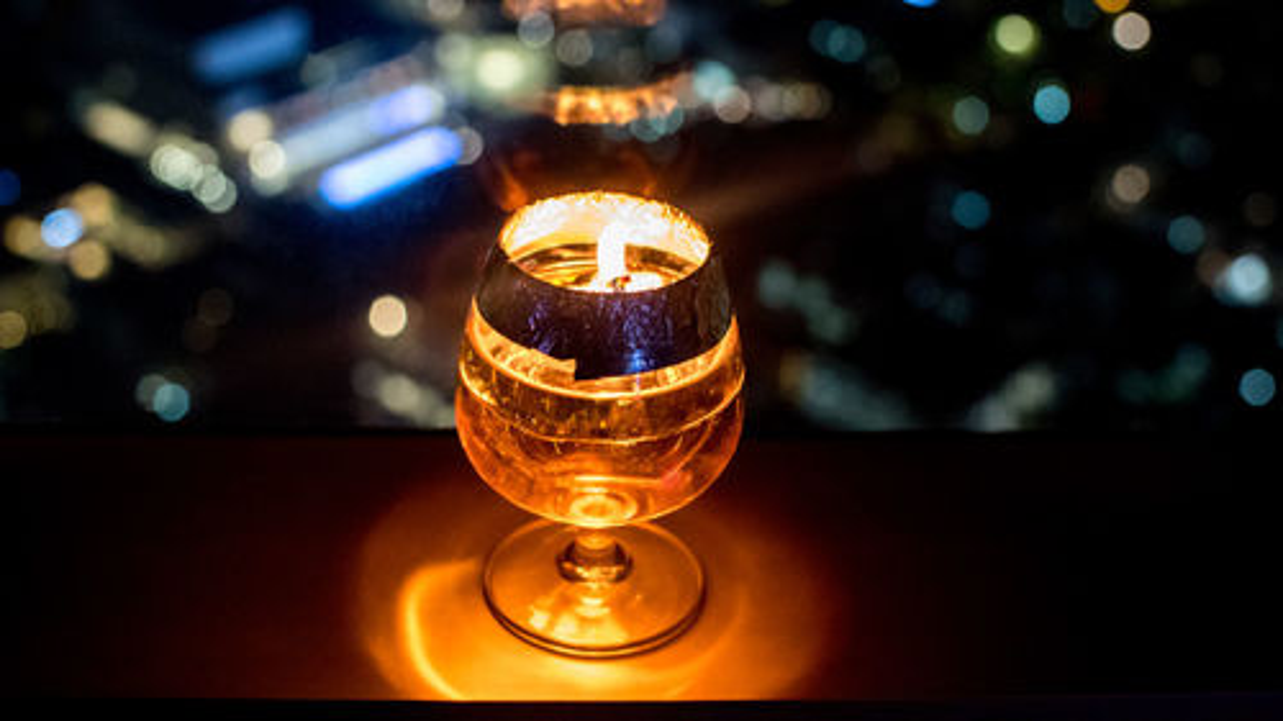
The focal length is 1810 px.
The wine glass at (599, 414) appears at a camera distance of 467 millimeters.
In camera coordinates, the glass foot base at (594, 601) has a depth of 523 millimeters.
The range from the camera to the spot at pixel (275, 478) is 560 millimeters.
Measured from the camera, the spot at pixel (150, 565) is 525 millimeters away.
Measured from the camera, the spot at pixel (709, 21) is 563 millimeters away.
The distance of the glass foot base at (594, 601) from the wine glass at (599, 414) is about 79 millimeters.
The spot at pixel (275, 478) lies at a distance from the spot at pixel (886, 78) of about 235 millimeters.
